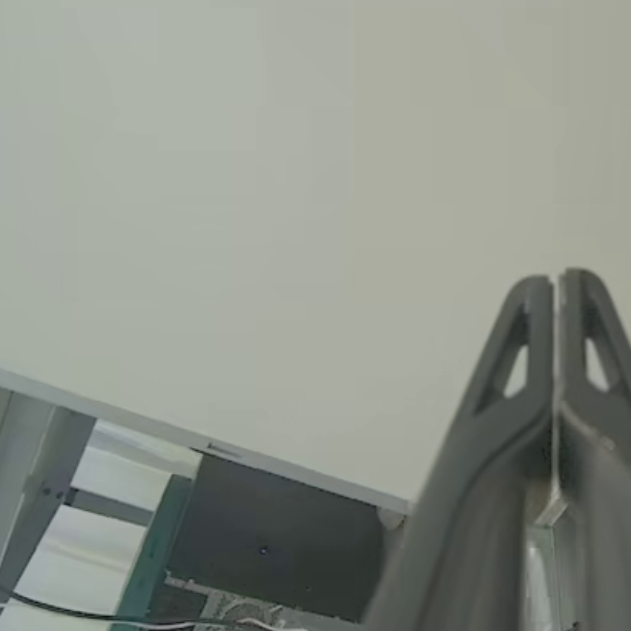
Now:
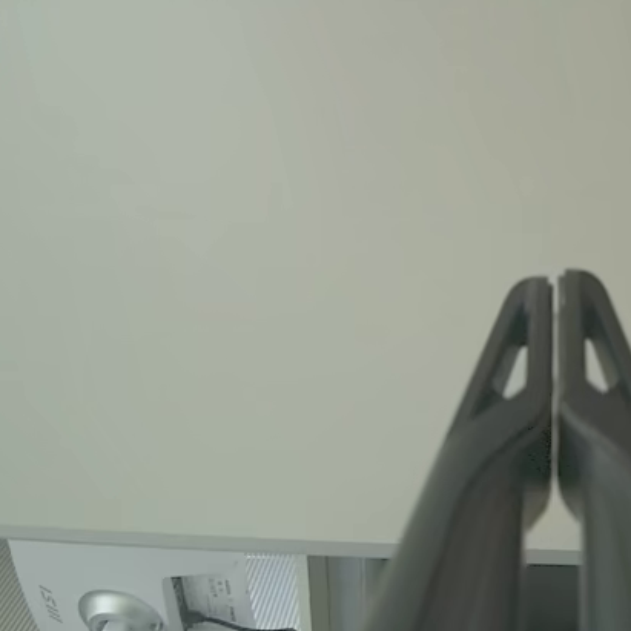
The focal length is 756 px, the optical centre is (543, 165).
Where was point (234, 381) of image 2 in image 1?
out of view
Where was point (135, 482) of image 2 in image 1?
out of view
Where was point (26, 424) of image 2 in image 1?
out of view
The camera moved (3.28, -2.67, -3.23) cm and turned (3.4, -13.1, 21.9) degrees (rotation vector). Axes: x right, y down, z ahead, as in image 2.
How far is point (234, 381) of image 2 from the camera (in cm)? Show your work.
In image 1: out of view, so can't triangulate
Depth by eye ~ 79.4 cm
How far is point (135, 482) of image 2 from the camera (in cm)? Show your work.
In image 1: out of view, so can't triangulate
Depth by eye ~ 83.4 cm
